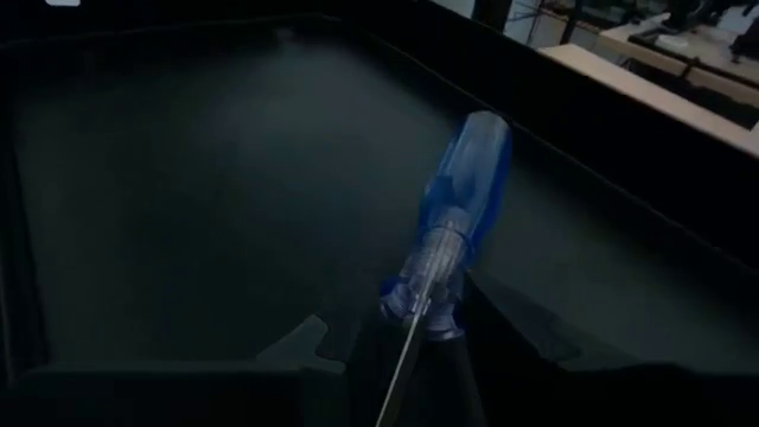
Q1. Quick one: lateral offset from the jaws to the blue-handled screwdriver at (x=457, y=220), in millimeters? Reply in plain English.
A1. The left/right displacement of the blue-handled screwdriver at (x=457, y=220) relative to the tool tip is 14 millimeters to the right.

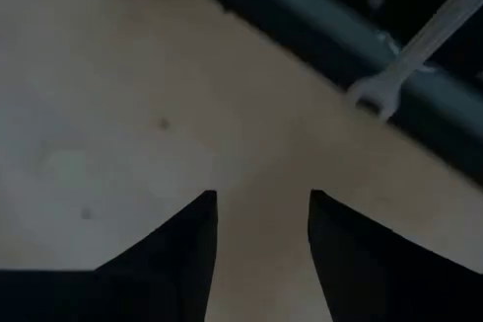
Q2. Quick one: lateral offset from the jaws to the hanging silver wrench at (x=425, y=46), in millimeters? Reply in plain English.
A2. The left/right displacement of the hanging silver wrench at (x=425, y=46) relative to the tool tip is 78 millimeters to the right.

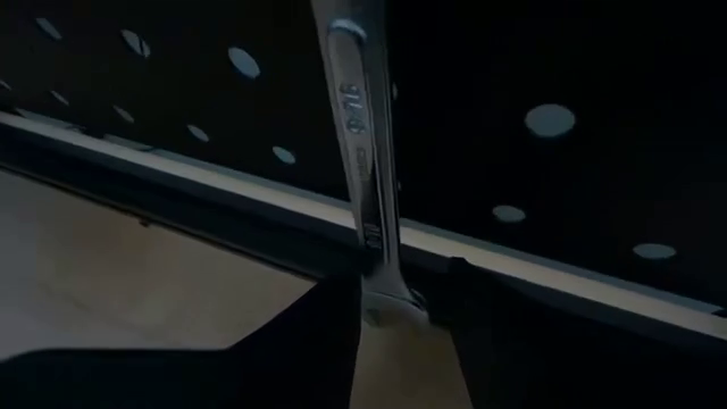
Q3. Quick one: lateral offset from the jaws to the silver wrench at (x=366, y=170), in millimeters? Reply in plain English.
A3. The left/right displacement of the silver wrench at (x=366, y=170) relative to the tool tip is 10 millimeters to the left.

